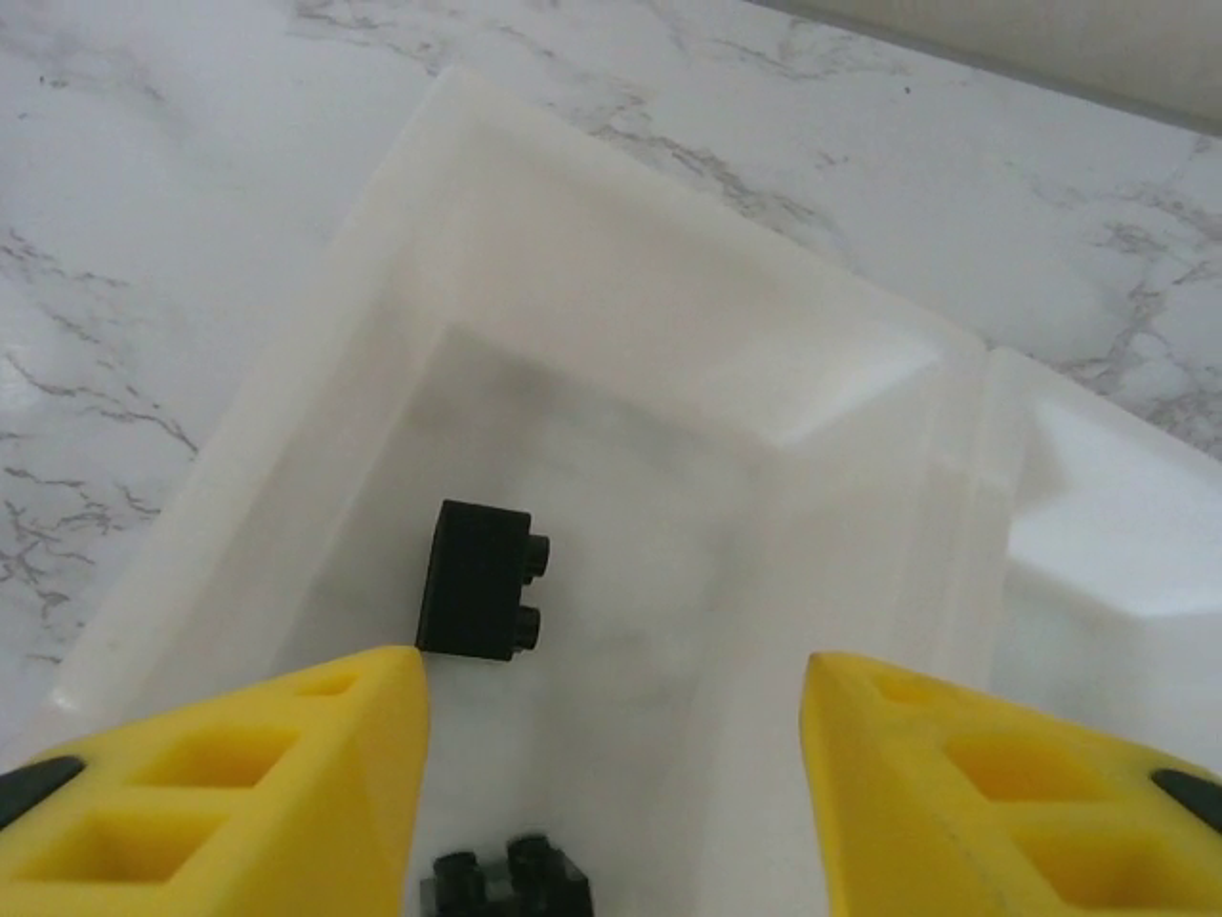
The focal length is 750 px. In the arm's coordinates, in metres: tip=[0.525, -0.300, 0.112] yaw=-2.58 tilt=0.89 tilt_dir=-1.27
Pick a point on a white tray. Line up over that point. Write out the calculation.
White tray: at (631, 287)
Going straight down, the gripper lands at: (499, 697)
Offset right in the image: about 0.017 m
Offset up in the image: about 0.087 m
Image right, in the arm's axes = (cos(yaw), sin(yaw)) = (cos(-2.58), sin(-2.58)) = (-0.846, -0.533)
Image up, in the arm's axes = (-sin(yaw), cos(yaw)) = (0.533, -0.846)
Move = offset right * image right + offset up * image up = 0.017 * (-0.846, -0.533) + 0.087 * (0.533, -0.846) = (0.032, -0.083) m
Target = tip + move = (0.525, -0.300) + (0.032, -0.083) = (0.557, -0.383) m
Length of the move = sqrt(0.032^2 + (-0.083)^2) = 0.089 m
Already lined up (within 0.02 m)? 0.089 >= 0.02, so no
